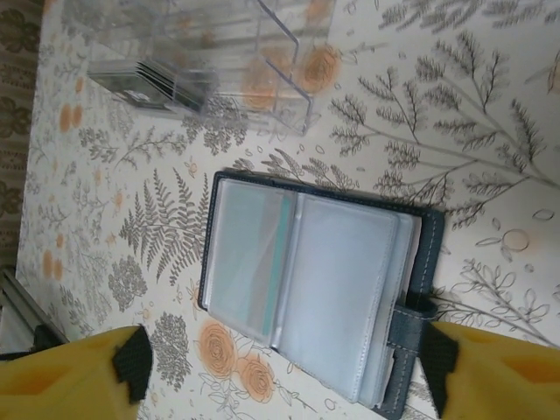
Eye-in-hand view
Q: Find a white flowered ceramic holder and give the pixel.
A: No white flowered ceramic holder in this image.
